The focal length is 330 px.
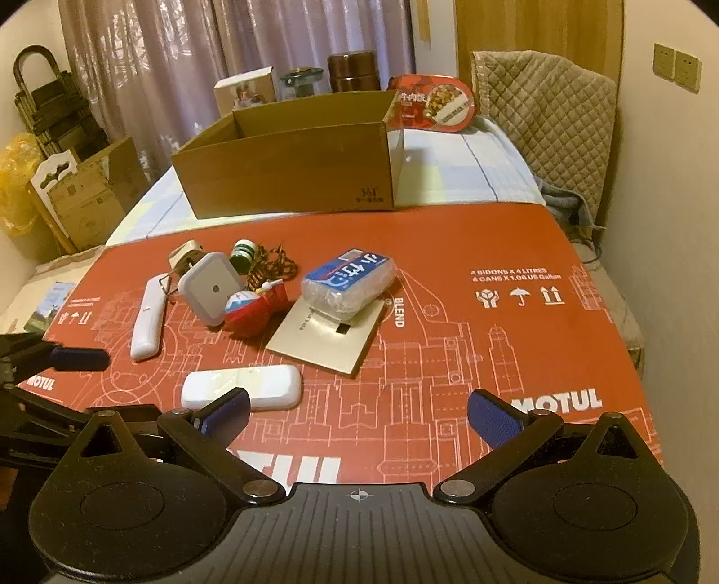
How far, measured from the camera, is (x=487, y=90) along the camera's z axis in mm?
617

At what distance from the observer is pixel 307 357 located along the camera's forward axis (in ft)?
0.96

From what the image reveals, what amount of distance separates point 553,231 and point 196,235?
20.81 inches

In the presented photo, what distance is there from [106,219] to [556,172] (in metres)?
1.60

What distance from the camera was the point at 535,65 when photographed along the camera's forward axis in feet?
1.82

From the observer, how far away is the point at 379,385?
0.898 ft

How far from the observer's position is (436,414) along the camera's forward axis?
24.8cm

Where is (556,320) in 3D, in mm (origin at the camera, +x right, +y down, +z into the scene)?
(194, 9, 290)

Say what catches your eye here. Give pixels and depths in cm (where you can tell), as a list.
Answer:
- braided cord [274, 265]
- flat white dongle [244, 382]
- red printed cardboard sheet [450, 315]: 31.5 cm
- open brown cardboard box [288, 175]: 42.8 cm
- green-capped bottle [243, 256]: 38.0 cm

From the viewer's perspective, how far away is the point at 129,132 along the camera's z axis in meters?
1.41

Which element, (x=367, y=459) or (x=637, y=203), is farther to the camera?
(x=637, y=203)

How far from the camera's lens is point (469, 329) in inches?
11.79

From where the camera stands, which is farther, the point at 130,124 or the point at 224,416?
the point at 130,124

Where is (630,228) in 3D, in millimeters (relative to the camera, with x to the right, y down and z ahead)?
(761, -231, 695)

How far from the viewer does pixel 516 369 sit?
0.864 feet

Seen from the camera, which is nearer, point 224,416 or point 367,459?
point 224,416

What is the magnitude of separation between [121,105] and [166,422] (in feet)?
6.97

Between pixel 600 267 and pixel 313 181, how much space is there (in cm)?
80.3
